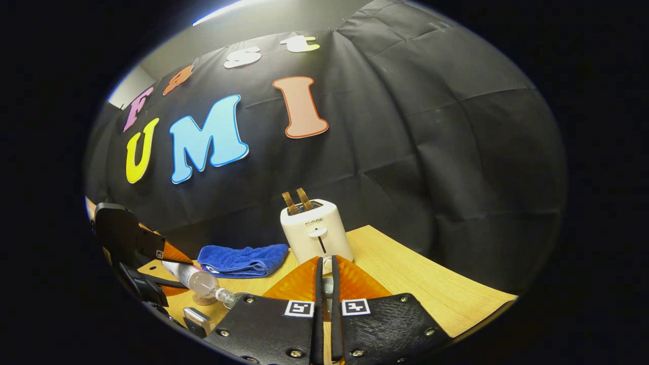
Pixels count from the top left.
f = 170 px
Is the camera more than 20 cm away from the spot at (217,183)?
Yes.
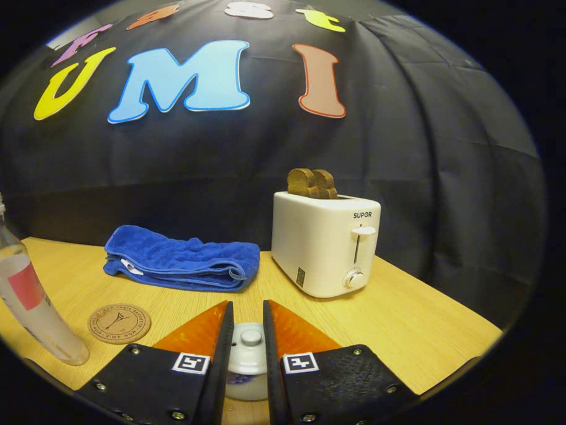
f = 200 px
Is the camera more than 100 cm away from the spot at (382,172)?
No.
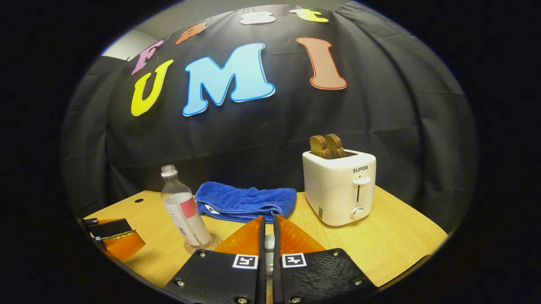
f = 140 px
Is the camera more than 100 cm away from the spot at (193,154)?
No.
